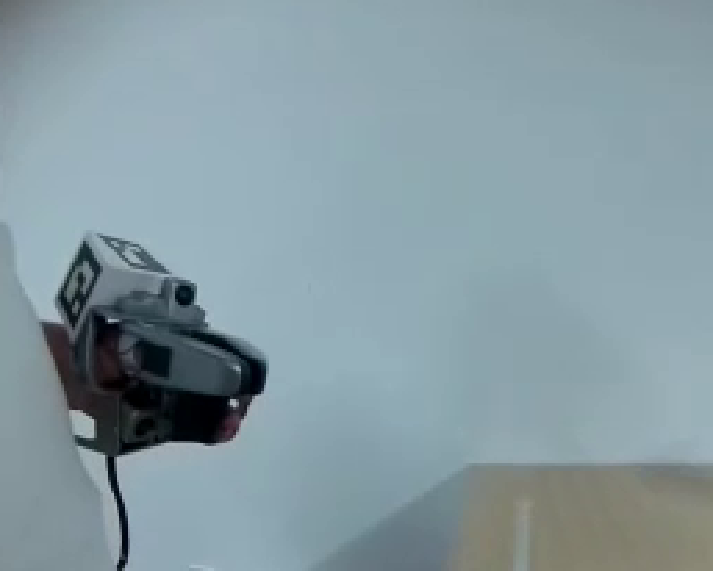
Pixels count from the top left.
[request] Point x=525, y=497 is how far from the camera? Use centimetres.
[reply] Around 64.0 centimetres.
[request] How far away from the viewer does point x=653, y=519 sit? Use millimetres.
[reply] That's 479 millimetres.
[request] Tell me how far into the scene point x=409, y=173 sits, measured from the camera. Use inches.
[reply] I'd say 36.0 inches.
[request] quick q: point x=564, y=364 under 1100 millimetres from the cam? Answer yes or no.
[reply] yes
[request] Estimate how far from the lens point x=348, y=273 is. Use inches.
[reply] About 37.3 inches.
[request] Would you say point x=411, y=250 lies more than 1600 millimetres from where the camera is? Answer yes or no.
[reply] no
